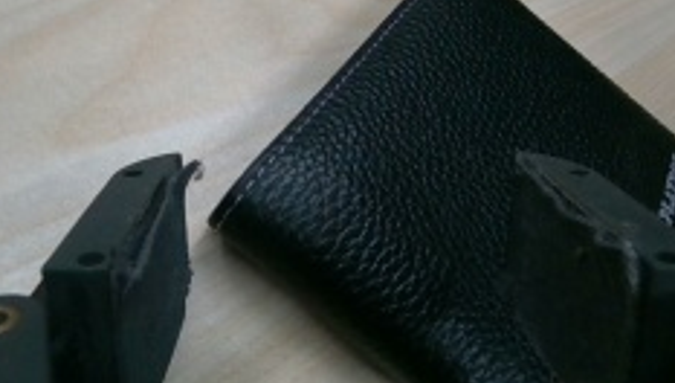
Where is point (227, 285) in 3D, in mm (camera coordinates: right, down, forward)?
(-21, 18, 120)

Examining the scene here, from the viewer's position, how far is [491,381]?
12.0 cm

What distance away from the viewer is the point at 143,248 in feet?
0.245

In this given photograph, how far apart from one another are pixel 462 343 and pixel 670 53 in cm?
16.0

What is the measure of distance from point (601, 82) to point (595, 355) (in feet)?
0.378

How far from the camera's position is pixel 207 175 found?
0.421 ft

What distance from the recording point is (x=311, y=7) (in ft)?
0.534

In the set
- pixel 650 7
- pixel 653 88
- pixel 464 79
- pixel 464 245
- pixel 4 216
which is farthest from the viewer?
pixel 650 7

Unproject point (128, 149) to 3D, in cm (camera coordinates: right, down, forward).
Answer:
(-4.2, -0.8, 12.4)

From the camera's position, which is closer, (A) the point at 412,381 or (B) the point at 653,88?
(A) the point at 412,381

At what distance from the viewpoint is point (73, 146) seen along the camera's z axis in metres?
0.119

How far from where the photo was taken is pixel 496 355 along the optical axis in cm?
12.2

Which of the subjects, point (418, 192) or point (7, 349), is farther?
point (418, 192)

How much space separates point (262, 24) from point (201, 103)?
0.030 meters

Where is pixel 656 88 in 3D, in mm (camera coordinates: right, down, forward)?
(104, -34, 211)

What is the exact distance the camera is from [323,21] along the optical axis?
162 mm

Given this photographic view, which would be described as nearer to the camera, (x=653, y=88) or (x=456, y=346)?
(x=456, y=346)

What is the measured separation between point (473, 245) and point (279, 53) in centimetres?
6.4

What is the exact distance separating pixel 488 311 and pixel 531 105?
0.192 feet

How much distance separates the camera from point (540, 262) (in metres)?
0.093

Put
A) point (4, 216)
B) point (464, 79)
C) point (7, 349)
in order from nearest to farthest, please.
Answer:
point (7, 349) → point (4, 216) → point (464, 79)

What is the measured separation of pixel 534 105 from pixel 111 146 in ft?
0.332

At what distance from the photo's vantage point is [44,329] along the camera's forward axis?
6.4cm
